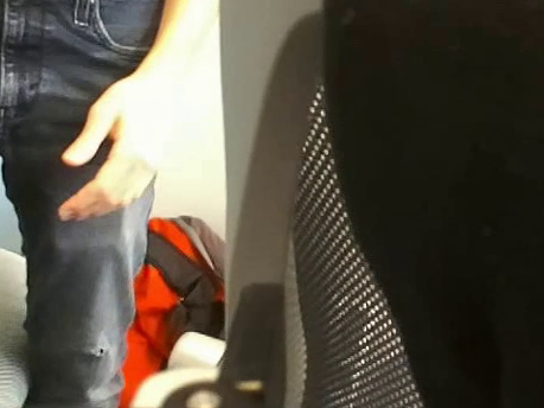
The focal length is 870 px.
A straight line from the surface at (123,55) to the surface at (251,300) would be 67.5cm long.
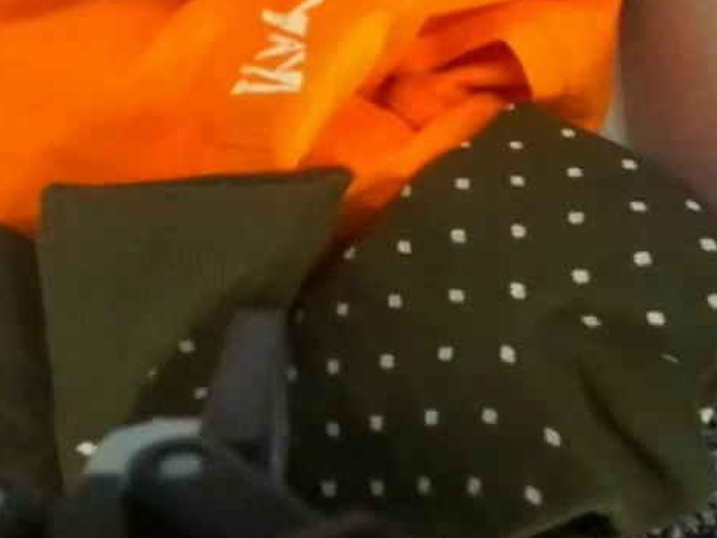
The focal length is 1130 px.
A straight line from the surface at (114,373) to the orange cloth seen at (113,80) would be 7.4cm long.
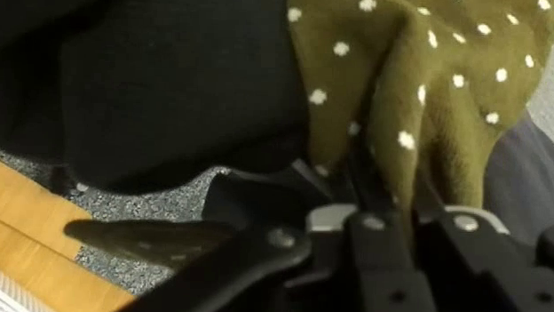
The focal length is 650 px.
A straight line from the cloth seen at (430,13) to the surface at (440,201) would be 5.2cm long.
